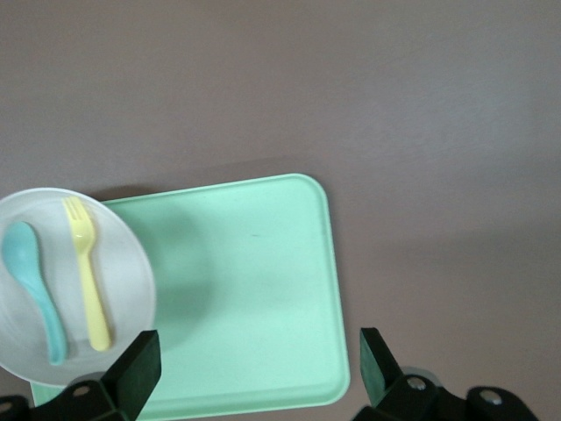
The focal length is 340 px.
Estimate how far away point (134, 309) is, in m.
0.392
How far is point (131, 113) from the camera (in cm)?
37.3
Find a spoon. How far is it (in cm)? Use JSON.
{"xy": [20, 246], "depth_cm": 37.4}
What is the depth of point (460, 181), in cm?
36.0
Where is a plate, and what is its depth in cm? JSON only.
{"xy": [119, 260], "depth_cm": 38.7}
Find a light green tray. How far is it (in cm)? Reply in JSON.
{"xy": [240, 252], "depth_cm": 37.9}
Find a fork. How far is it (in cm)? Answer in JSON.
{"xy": [82, 228], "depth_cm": 36.9}
